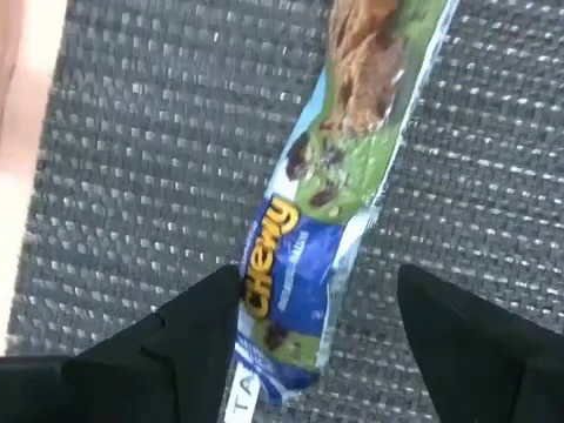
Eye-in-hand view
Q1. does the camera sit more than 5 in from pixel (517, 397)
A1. nope

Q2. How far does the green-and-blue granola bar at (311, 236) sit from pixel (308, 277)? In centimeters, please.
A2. 1.1

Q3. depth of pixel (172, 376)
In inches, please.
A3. 2.4

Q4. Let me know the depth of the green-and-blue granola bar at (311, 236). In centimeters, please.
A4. 9.9

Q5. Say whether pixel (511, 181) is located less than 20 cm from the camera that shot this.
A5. yep

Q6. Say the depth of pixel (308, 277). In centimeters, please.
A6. 9.8

